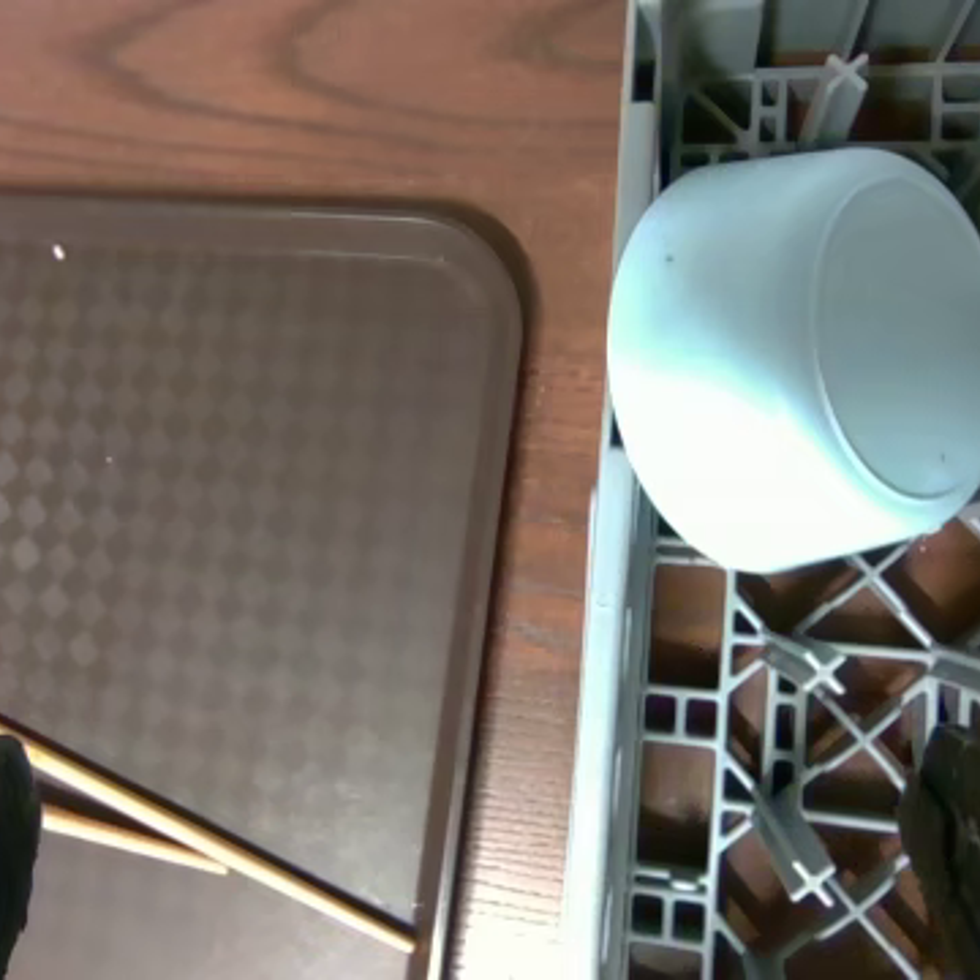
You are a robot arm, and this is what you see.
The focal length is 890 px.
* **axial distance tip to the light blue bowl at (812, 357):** 0.126 m
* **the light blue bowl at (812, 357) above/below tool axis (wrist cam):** 0.014 m up
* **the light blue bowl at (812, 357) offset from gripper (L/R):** 0.081 m right
